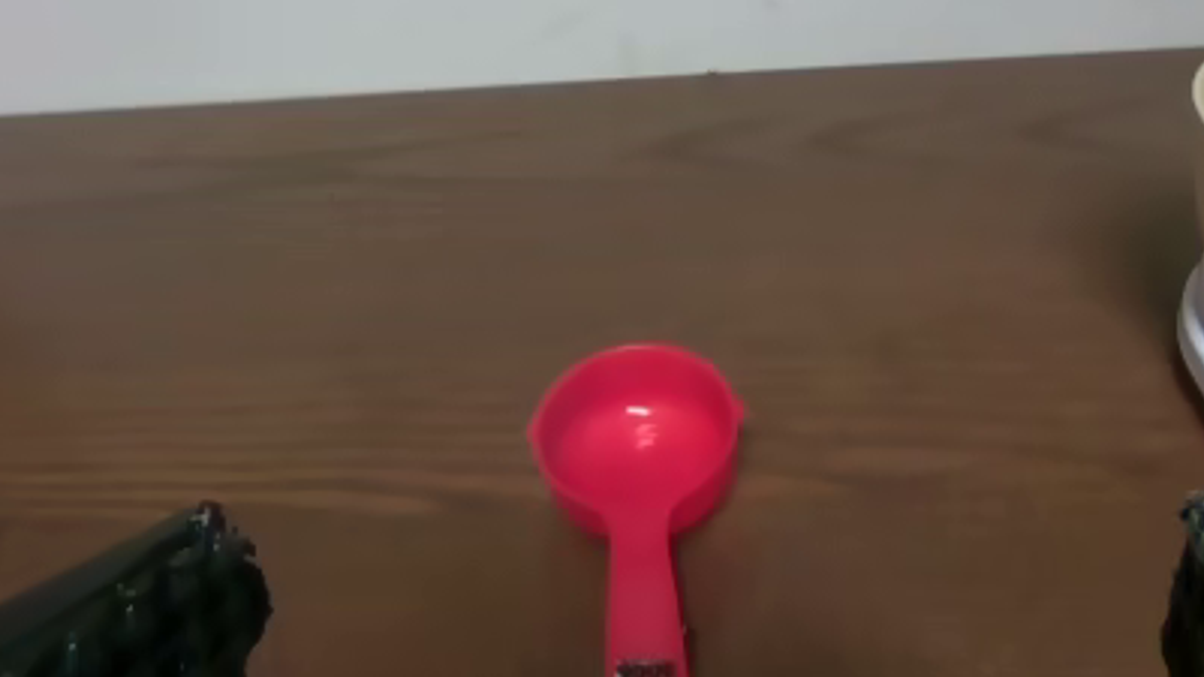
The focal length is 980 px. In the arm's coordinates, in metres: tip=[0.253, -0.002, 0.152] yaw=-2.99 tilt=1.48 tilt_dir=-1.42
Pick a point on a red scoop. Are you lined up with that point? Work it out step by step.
Red scoop: pixel (636, 422)
Spot straight below the gripper: below the picture
Gap right in the picture ≈ -0.037 m
Gap up in the picture ≈ 0.187 m
Picture right, in the arm's axes = (cos(yaw), sin(yaw)) = (cos(-2.99), sin(-2.99)) = (-0.989, -0.151)
Picture up, in the arm's axes = (-sin(yaw), cos(yaw)) = (0.151, -0.989)
Move = gap right × picture right + gap up × picture up = -0.037 × (-0.989, -0.151) + 0.187 × (0.151, -0.989) = (0.065, -0.179) m
Target = tip + move = (0.253, -0.002) + (0.065, -0.179) = (0.318, -0.181) m
Distance to move = √(0.065² + (-0.179)²) = 0.190 m
Lined up (within 0.02 m)? 0.190 ≥ 0.02, so no
